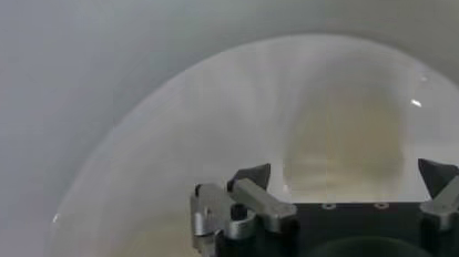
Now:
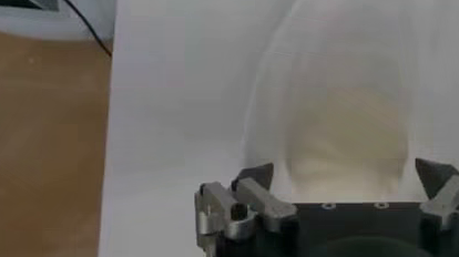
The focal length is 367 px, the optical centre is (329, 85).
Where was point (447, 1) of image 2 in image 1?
[289, 120]
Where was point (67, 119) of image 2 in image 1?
out of view
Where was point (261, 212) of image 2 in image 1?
on the gripper
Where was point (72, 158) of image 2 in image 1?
out of view
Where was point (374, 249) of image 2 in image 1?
on the gripper
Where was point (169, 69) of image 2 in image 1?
out of view
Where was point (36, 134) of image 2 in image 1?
out of view
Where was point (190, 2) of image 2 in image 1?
out of view
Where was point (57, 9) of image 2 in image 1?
out of view
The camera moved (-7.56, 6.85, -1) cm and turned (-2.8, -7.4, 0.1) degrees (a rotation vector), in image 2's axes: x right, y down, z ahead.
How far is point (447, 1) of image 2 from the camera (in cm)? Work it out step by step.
Same point in image 1: (289, 120)
Lens distortion: small
Without the rotation = (289, 120) rotated by (2.8, 7.4, -0.1) degrees = (337, 102)
Disparity in x = 337 - 447 = -110 px
Pixels from centre = 337 - 329 = 8 px
Depth = (focal length * move right - pixels from centre * move ahead) / disparity = (367 * (-7.56) - 8 * (-1)) / (-110) = (-2774.52 - (-8)) / (-110) = -2766.52 / (-110) = 25.2 cm
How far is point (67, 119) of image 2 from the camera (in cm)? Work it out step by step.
Same point in image 1: out of view, so can't triangulate
Depth ≈ 97.3 cm
